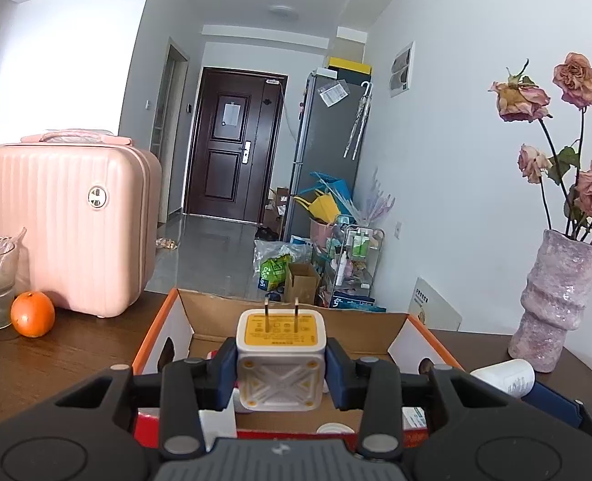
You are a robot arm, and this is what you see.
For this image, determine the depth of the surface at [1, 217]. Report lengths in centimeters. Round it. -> 35 centimeters
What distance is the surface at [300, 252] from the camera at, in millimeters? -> 2743 millimeters
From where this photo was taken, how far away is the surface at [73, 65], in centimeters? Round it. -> 210 centimeters
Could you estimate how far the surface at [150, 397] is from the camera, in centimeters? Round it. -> 9 centimeters
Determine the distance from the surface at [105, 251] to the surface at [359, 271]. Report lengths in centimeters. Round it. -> 178 centimeters
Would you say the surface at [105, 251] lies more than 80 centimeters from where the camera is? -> no
